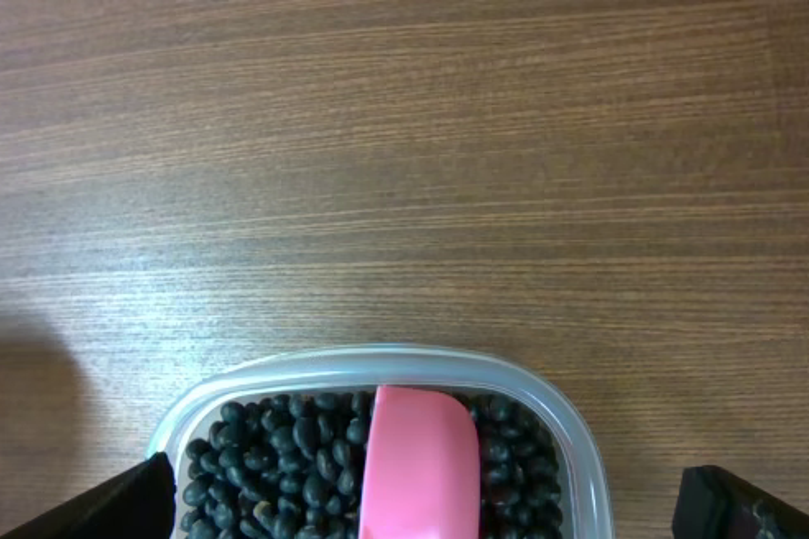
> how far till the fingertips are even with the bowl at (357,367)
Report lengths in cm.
It's 8.1 centimetres.
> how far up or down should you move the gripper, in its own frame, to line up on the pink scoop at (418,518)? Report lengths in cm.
Move 5.0 centimetres down.
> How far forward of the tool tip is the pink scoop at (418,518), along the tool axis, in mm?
Approximately 40 millimetres.
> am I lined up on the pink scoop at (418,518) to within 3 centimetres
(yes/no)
no
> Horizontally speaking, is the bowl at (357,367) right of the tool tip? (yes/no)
no
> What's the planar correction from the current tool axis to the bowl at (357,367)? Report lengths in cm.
The gripper should go 2.6 centimetres left and 2.6 centimetres down.
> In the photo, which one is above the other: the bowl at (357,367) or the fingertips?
The bowl at (357,367) appears above the fingertips in the photo.
